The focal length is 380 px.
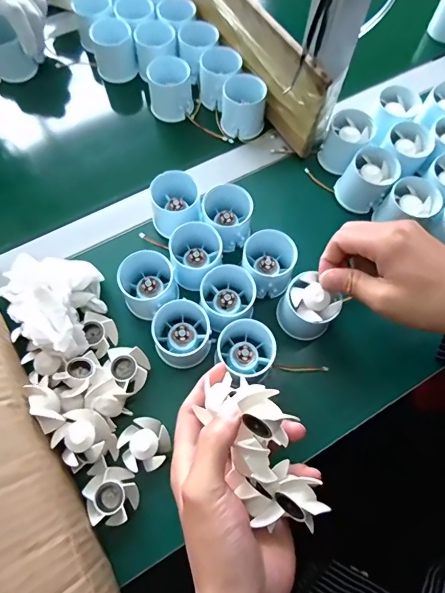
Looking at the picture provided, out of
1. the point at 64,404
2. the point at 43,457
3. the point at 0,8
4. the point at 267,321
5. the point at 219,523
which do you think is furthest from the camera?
the point at 0,8

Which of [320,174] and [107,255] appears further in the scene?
[320,174]

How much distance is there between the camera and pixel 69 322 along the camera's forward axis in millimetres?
331

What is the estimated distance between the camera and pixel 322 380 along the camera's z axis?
376 millimetres

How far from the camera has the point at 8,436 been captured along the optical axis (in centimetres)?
27.7

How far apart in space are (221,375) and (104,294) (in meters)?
0.16

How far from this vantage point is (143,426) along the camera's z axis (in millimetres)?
342

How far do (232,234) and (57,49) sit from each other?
50.1cm

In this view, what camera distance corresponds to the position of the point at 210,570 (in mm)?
222

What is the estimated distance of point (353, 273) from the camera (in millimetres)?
326

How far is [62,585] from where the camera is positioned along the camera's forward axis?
247mm

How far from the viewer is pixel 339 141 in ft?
1.44

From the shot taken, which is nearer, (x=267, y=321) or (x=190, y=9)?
(x=267, y=321)

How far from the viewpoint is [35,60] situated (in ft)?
1.70

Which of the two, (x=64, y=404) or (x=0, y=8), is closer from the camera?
(x=64, y=404)

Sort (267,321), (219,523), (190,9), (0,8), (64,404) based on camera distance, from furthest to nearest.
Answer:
(190,9) → (0,8) → (267,321) → (64,404) → (219,523)

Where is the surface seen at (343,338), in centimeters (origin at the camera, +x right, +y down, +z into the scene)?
(12.2, 4.2, 38.5)

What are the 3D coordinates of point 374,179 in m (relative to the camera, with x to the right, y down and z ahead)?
(0.166, -0.128, 0.420)

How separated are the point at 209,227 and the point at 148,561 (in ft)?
0.97

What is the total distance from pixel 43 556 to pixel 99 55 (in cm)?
55.0

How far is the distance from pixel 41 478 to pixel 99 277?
0.614 ft

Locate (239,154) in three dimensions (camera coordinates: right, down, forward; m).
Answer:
(0.021, -0.177, 0.480)

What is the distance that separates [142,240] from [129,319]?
0.09m
